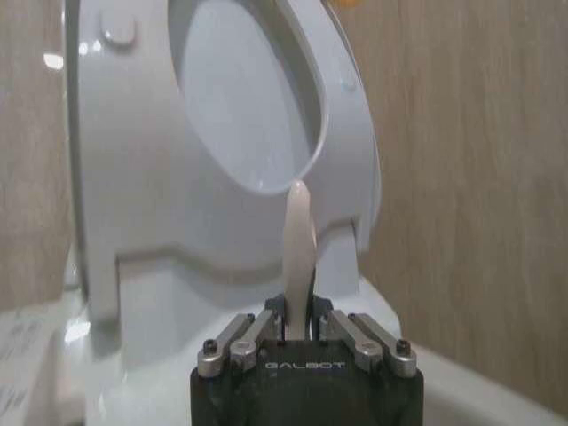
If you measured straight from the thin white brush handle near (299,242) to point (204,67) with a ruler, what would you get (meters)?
Somewhere around 0.305 meters.
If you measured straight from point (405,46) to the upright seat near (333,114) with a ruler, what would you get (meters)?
Somewhere around 0.503 meters.
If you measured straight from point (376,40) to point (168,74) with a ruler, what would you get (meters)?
Somewhere around 0.716 meters.
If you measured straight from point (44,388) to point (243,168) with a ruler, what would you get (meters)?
Somewhere around 0.267 meters.
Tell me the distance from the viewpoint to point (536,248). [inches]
Approximately 21.8 inches.
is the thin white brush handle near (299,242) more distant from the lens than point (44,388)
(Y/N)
N
